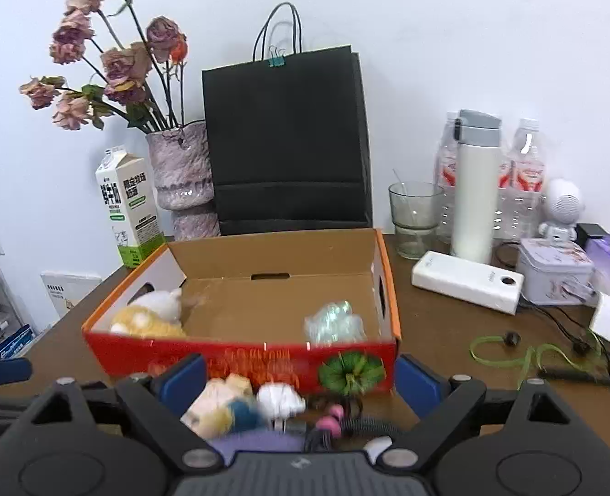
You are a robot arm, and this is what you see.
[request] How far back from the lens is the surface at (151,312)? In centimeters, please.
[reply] 35.5 cm
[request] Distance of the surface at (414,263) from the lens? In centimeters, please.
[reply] 50.5 cm
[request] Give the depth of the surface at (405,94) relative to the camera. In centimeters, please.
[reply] 50.9 cm
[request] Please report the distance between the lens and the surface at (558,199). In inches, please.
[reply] 17.4 in
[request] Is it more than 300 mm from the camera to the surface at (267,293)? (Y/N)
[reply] Y
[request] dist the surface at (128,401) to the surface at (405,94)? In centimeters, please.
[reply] 56.9 cm
